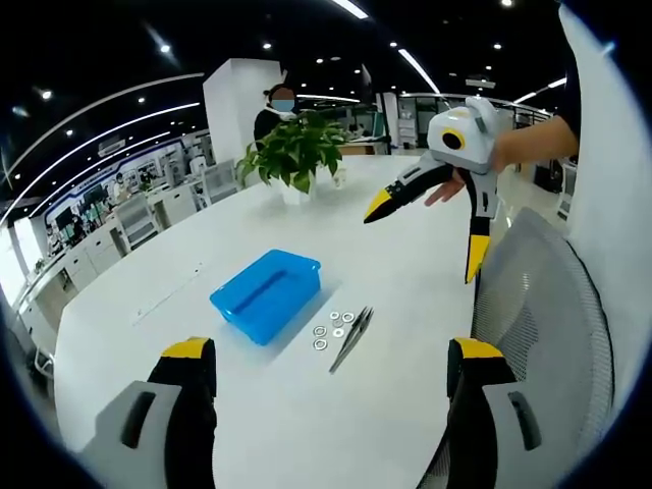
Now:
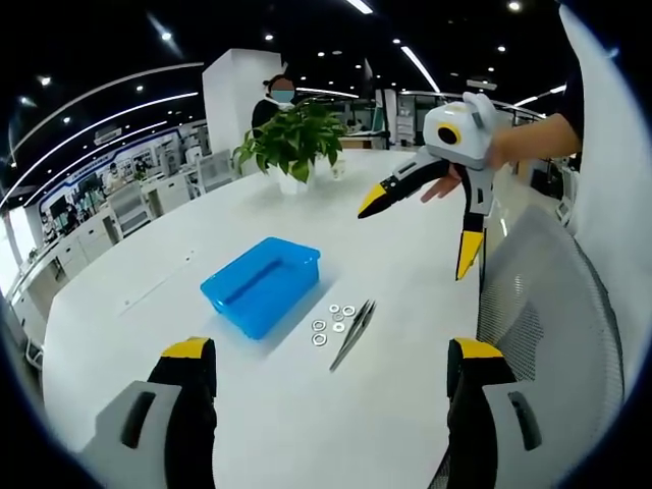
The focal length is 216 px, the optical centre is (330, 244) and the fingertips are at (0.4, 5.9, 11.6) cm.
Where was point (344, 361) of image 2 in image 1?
[343, 364]
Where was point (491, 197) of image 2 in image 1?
[496, 199]
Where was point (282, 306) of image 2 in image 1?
[286, 314]
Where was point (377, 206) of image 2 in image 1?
[382, 211]
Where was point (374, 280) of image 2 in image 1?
[376, 287]
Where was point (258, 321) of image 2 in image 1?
[264, 328]
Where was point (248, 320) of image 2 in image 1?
[254, 327]
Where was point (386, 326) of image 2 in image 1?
[386, 331]
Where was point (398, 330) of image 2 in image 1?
[398, 334]
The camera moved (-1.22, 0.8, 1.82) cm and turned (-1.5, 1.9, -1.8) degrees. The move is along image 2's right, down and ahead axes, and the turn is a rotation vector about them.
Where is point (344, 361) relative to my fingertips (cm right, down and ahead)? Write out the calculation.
Same point in image 1: (343, 364)
Lens distortion: large, but it mostly cancels out here
Without the rotation = (343, 364) rotated by (1.5, -1.9, 1.8) degrees = (332, 357)
Shift in x = 332 - 344 = -12 px
Pixels from centre = 332 - 330 = 2 px
Depth = (focal length * move right - pixels from centre * move ahead) / shift = (216 * (-1.22) - 2 * 1.82) / (-12) = (-263.52 - 3.64) / (-12) = -267.16 / (-12) = 22.3 cm
Right of the camera ≈ 1.6 cm
Down from the camera ≈ 13.4 cm
Offset = (right, down, depth) - fingertips = (1.6, 13.4, 22.3) - (0.4, 5.9, 11.6) = (1.2, 7.5, 10.7) cm
Would the fingertips close on that exact spot? no
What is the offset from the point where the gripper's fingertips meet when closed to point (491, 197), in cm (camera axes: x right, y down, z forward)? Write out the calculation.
Same point in image 1: (496, 199)
Lens distortion: too large to triangulate
Depth ≈ 17.7 cm
Right of the camera ≈ 17.1 cm
Down from the camera ≈ -5.1 cm
Offset = (right, down, depth) - fingertips = (17.1, -5.1, 17.7) - (0.4, 5.9, 11.6) = (16.7, -11.0, 6.1) cm
Would the fingertips close on that exact spot? no
